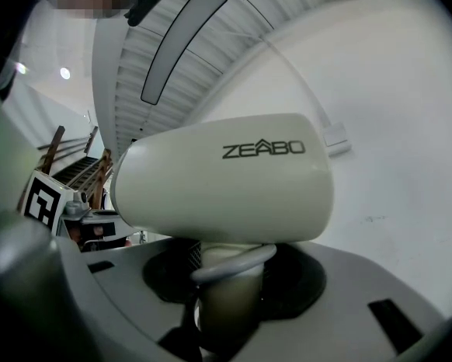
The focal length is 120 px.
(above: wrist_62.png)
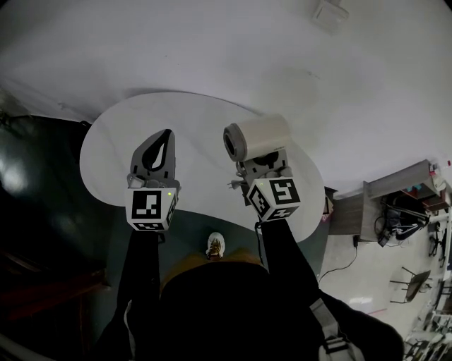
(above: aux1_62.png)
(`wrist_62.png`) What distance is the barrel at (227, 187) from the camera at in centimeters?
Around 5.7cm
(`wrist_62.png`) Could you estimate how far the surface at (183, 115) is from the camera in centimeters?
Around 171.0cm
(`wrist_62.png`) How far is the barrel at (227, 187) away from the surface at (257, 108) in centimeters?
Around 67.8cm
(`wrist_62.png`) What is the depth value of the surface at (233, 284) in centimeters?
Around 6.7cm
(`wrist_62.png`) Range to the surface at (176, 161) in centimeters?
Around 6.7cm
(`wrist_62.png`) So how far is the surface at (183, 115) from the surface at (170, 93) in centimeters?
Around 43.8cm
